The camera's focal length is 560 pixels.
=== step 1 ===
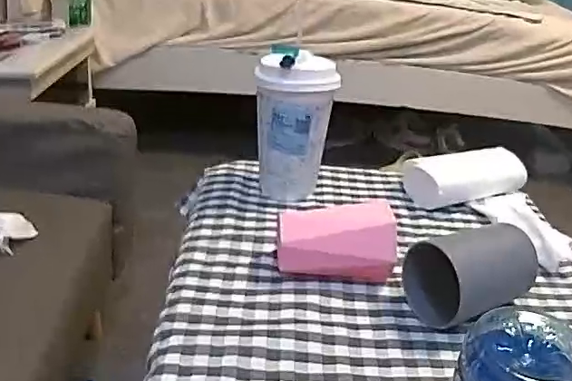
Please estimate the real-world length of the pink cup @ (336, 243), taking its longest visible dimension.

I'd guess 9.8 centimeters.

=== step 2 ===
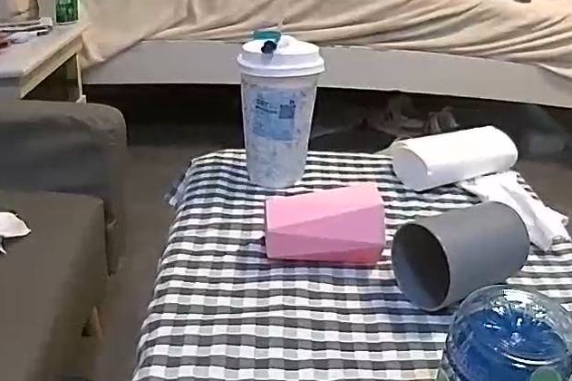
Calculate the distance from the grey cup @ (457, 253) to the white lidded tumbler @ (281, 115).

Around 23.4 centimeters.

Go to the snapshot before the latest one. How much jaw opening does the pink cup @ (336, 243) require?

6.3 centimeters wide.

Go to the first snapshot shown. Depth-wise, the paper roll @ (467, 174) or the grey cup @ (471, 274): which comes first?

It looks like the grey cup is nearer.

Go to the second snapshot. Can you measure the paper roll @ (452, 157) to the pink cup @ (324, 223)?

They're about 21.8 centimeters apart.

